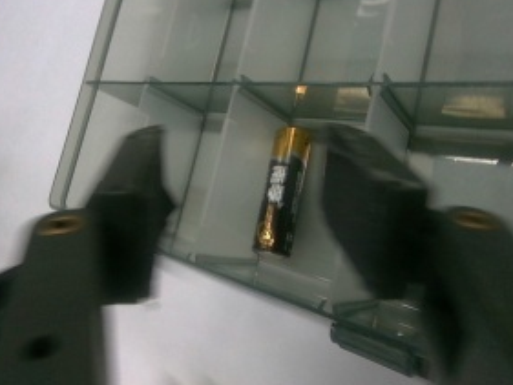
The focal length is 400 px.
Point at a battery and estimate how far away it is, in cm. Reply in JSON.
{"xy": [272, 239], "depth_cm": 15.1}
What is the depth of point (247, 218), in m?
0.152
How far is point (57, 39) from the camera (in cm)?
31.4
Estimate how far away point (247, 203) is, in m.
0.151
